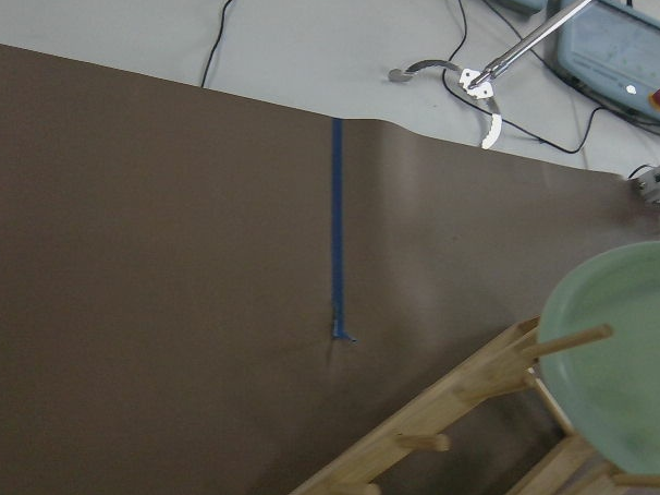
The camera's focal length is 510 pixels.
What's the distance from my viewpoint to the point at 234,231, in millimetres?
434 millimetres.
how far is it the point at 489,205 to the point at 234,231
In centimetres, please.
Straight line: 26 centimetres.
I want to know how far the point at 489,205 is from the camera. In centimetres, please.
52 centimetres.
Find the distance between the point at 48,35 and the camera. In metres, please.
Maybe 0.57 metres.
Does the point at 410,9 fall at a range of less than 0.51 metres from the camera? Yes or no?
No.
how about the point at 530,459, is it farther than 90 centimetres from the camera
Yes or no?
No.
